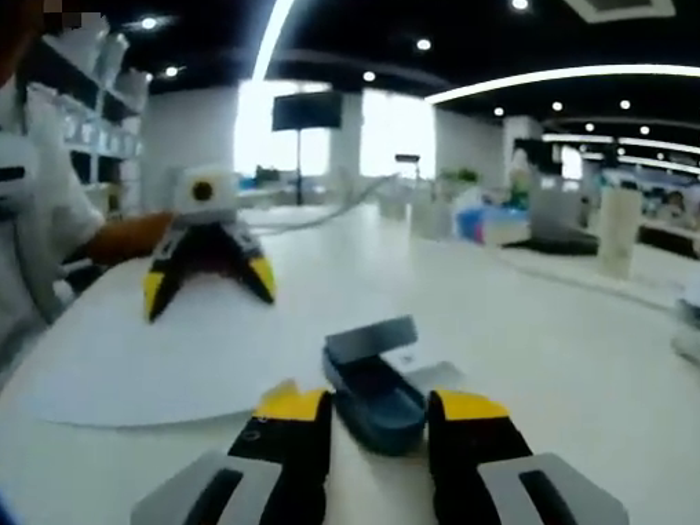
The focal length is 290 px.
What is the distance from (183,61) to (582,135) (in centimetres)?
695.3

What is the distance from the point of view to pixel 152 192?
3612 millimetres

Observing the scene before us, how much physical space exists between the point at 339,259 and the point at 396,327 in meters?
0.283

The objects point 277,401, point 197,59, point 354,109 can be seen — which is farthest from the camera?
point 354,109

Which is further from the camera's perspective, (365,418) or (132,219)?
(132,219)

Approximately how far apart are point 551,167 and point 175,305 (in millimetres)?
4262

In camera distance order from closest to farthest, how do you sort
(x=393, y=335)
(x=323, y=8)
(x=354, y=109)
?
(x=393, y=335), (x=323, y=8), (x=354, y=109)

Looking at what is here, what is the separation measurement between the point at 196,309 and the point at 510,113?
6.613 m

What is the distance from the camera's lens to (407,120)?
479.3cm

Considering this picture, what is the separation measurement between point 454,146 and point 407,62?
203.3 centimetres

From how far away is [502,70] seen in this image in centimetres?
333.9

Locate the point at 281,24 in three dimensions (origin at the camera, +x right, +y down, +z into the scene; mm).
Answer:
(-790, -2507, 2285)

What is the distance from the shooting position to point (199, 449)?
0.321 ft

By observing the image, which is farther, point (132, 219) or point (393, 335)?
point (132, 219)

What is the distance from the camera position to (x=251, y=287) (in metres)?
0.267

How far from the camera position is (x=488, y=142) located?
5.304 m

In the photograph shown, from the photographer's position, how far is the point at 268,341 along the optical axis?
0.194 metres

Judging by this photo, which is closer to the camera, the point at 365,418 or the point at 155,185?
the point at 365,418

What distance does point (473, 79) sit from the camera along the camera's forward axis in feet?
12.457

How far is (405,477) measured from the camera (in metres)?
0.091

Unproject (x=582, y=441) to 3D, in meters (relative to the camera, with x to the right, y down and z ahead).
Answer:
(0.106, 0.086, 0.085)

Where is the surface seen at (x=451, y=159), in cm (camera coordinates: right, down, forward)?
(191.6, -199.0, 514.0)

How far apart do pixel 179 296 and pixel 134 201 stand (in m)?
3.998
